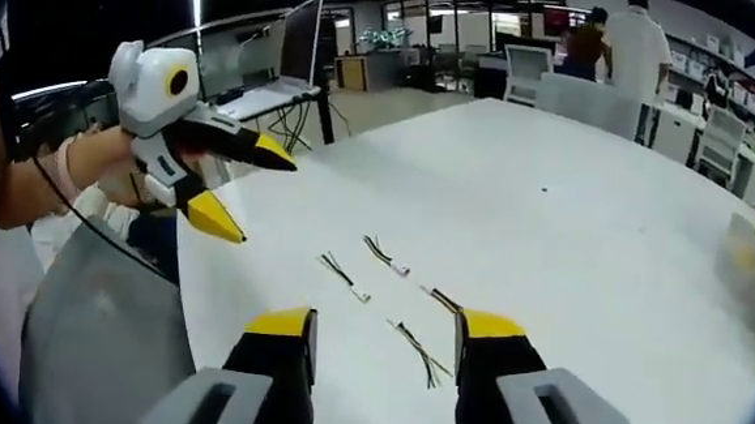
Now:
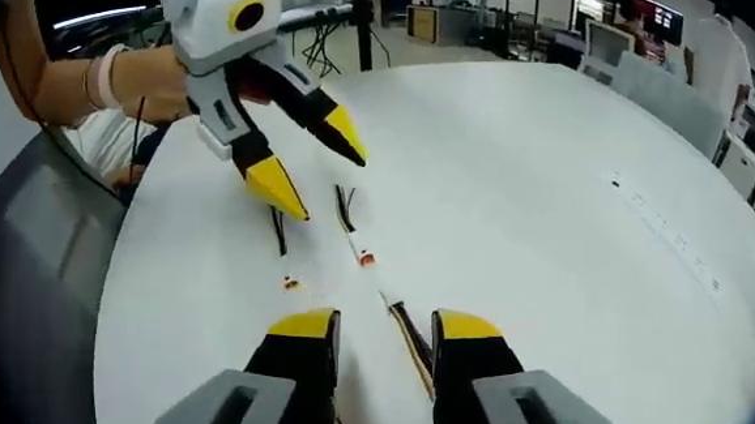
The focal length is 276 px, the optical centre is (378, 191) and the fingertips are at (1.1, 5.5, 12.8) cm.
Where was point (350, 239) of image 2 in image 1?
[391, 265]
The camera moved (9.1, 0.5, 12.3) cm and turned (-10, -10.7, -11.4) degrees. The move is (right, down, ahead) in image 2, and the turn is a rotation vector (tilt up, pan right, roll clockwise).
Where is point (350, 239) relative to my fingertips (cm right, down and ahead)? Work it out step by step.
Match in image 1: (391, 265)
Lens distortion: small
With the camera's turn undone = (391, 265) rotated by (10, 10.7, 11.4) degrees = (432, 223)
Disparity in x = 432 − 350 = 82 px
Pixels from centre = 432 − 378 = 54 px
Depth = (focal length × move right − pixels from centre × move ahead) ÷ disparity = (276 × 9.1 − 54 × 12.3) ÷ 82 = (2511.6 − 664.2) ÷ 82 = 1847.4 ÷ 82 = 22.5 cm
Right of the camera = (x − centre x) × depth ÷ focal length = (350 − 378) × 22.5 ÷ 276 = -2.3 cm
Down from the camera = (y − centre y) × depth ÷ focal length = (239 − 191) × 22.5 ÷ 276 = 3.9 cm
Offset = (right, down, depth) − fingertips = (-2.3, 3.9, 22.5) − (1.1, 5.5, 12.8) = (-3.4, -1.6, 9.7) cm
Between the fingers? no
